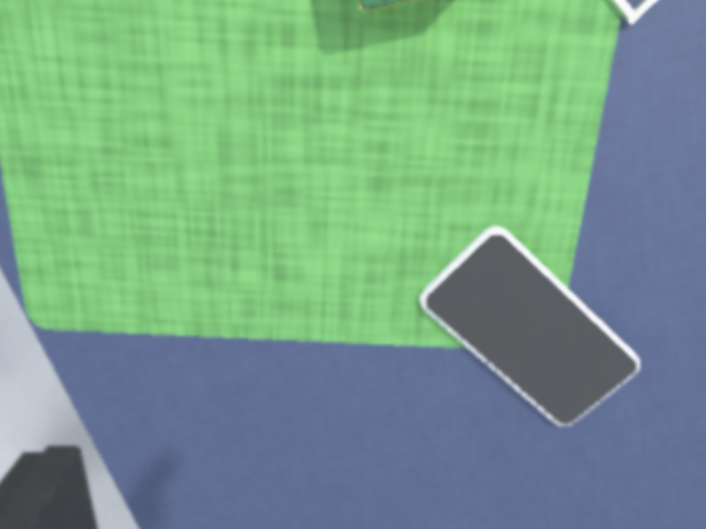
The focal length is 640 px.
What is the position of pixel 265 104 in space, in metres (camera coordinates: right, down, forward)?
(-0.051, -0.092, 0.377)

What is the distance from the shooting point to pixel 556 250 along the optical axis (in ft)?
1.332

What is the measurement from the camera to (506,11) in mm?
359

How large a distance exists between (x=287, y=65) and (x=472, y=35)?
0.104m

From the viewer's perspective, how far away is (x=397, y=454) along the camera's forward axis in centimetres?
46.1

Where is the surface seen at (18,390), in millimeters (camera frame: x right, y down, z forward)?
(-735, 277, 1384)

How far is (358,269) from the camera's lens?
1.349 ft

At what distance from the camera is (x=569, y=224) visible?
0.400 meters

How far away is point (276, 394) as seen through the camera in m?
0.444

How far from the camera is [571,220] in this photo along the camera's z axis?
399 millimetres

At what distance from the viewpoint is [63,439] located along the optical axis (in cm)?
142.8

